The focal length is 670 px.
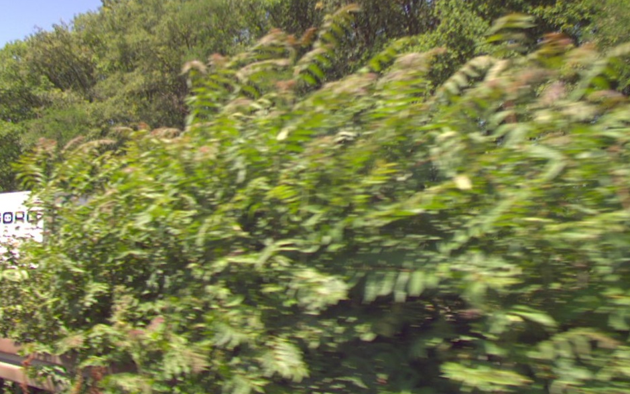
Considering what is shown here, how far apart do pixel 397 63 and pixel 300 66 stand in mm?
599

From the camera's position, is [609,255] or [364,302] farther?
[364,302]

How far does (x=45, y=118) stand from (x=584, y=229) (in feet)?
176

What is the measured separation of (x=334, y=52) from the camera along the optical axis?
3501 mm

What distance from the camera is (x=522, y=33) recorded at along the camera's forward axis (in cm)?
257

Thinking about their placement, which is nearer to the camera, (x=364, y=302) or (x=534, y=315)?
(x=534, y=315)

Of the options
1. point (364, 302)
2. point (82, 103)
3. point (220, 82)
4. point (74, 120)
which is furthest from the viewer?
point (82, 103)

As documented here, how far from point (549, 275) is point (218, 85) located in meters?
2.28

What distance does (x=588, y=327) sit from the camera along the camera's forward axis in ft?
7.44

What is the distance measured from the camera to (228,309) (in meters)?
18.4

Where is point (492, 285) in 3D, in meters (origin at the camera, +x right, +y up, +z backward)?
(0.63, -0.31, -2.47)

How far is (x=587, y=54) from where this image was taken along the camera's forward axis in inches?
104

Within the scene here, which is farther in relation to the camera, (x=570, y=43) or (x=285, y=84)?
(x=285, y=84)

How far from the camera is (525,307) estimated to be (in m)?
2.59

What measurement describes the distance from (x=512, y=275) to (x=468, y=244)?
0.24m

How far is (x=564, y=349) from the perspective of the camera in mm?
2220

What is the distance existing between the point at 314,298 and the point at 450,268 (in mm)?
715

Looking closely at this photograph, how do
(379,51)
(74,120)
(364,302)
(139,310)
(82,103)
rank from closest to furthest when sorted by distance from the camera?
(364,302) → (379,51) → (139,310) → (74,120) → (82,103)

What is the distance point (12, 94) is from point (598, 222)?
57538mm

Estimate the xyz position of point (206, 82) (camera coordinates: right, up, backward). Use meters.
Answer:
(-0.62, 0.63, -3.77)

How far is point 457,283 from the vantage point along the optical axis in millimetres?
2546

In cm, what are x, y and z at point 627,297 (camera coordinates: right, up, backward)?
(106, -33, -240)

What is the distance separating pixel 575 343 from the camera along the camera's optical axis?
2365 millimetres
